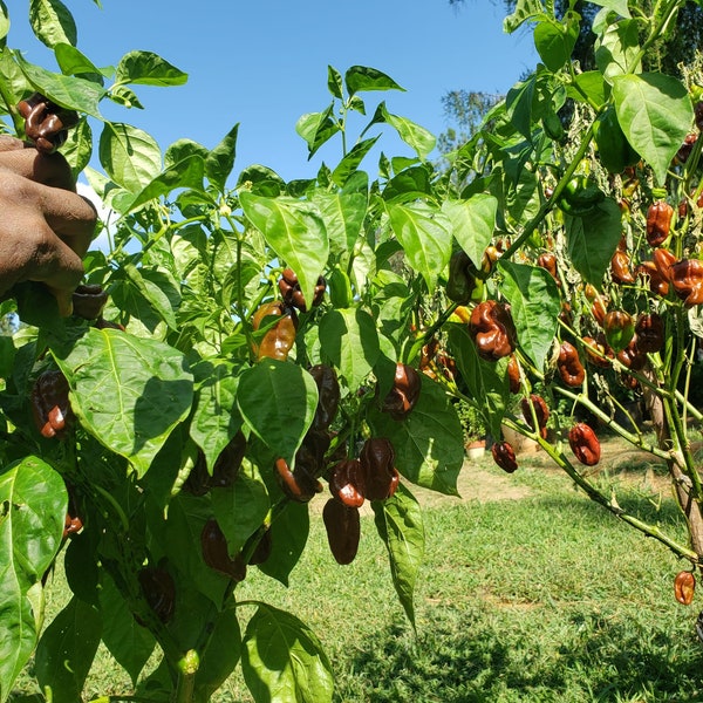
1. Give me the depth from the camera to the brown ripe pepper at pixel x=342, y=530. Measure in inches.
about 37.9 in
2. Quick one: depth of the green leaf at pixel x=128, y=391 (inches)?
about 30.5 in
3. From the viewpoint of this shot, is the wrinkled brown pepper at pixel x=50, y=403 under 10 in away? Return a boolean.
false
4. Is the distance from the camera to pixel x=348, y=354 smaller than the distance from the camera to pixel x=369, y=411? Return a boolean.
true
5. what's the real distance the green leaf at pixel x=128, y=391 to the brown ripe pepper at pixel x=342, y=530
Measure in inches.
about 10.2 in
